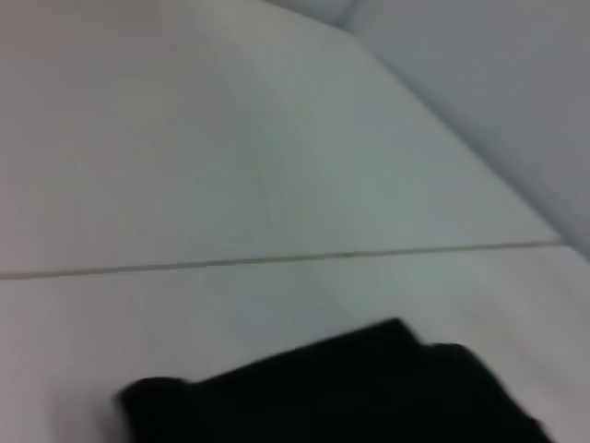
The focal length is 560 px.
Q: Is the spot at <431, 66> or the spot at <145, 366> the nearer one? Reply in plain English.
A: The spot at <145, 366> is closest.
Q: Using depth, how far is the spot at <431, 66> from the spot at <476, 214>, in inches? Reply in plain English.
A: I'd say 14.9 inches.
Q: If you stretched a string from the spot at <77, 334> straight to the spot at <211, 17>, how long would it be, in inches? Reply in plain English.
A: Just about 22.1 inches.
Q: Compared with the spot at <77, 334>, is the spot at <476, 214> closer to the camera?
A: No.
